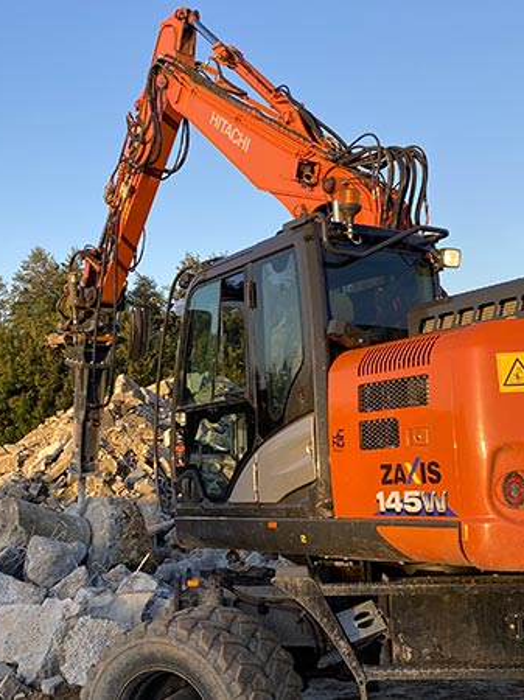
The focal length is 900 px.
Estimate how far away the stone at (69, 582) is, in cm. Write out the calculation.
Opposite edges: (49, 597), (86, 567)
True size ≈ 42.0 cm
Size in the image = √((86 - 49)² + (597 - 567)²) = 48 px
Distance from the camera = focal length · true size / size in the image = 900 · 42.0 / 48 = 787.5 cm
